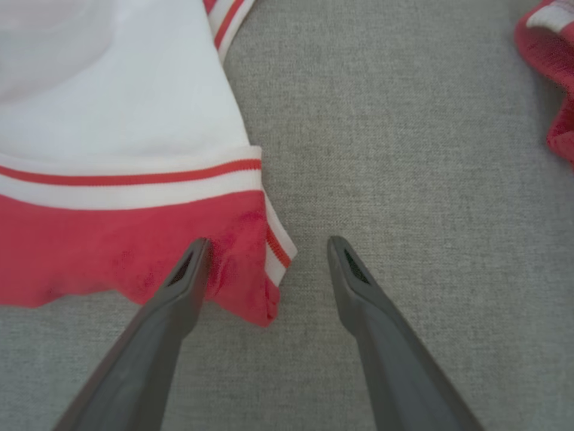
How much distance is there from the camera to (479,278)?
0.12 metres

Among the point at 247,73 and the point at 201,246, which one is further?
the point at 247,73

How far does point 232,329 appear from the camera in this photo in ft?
0.36

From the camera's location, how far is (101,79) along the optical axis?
143mm

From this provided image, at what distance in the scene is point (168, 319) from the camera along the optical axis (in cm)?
7.2

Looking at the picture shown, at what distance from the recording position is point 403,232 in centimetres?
12.1

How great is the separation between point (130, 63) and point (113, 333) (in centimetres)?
12.5

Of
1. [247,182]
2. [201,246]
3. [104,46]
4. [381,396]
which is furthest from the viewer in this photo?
[104,46]

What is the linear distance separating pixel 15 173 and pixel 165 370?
0.12m

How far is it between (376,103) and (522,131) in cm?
6.8

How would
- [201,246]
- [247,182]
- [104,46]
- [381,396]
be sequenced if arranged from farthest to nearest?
1. [104,46]
2. [247,182]
3. [201,246]
4. [381,396]

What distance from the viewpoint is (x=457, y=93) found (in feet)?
0.47

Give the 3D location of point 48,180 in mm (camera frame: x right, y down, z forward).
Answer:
(-106, -16, 127)

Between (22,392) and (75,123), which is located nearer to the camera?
(22,392)

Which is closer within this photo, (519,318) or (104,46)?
(519,318)

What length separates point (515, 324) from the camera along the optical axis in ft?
0.37

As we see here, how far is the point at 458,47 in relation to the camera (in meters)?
0.15

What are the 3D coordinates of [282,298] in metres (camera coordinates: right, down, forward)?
(-0.002, 0.033, 0.114)

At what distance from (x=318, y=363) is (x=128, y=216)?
99 millimetres

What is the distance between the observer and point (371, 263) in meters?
0.12

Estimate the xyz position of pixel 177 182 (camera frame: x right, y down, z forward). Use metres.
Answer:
(-0.047, -0.014, 0.127)

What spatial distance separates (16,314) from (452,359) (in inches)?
6.95

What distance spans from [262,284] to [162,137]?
0.08m
